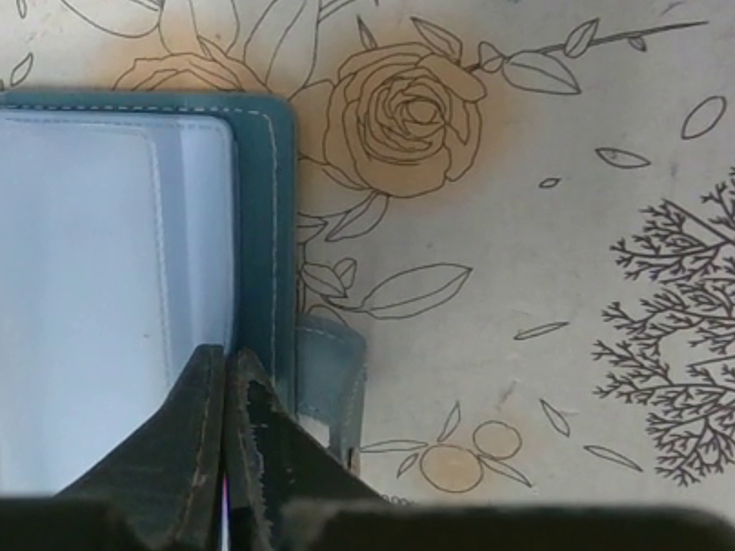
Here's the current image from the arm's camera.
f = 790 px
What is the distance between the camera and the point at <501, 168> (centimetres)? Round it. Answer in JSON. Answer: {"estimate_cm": 13}
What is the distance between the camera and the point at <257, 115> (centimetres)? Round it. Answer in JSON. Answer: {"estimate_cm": 14}
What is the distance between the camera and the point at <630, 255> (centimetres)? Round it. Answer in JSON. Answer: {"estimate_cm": 14}
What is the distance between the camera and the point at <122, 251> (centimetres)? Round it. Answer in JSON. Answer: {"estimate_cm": 14}
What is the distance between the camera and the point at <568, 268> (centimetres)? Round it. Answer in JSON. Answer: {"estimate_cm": 14}
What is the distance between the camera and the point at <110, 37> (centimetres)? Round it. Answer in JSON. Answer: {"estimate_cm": 14}
